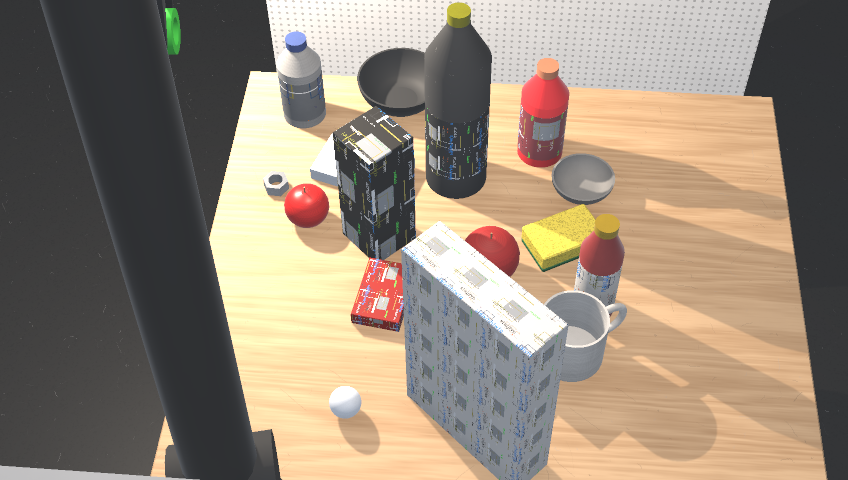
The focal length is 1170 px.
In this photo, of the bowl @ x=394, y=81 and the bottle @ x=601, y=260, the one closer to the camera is the bottle.
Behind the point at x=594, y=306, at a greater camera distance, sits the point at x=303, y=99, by 0.24 meters.
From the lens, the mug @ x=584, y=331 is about 1.53 meters away.
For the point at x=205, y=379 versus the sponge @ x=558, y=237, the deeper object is the sponge @ x=558, y=237.
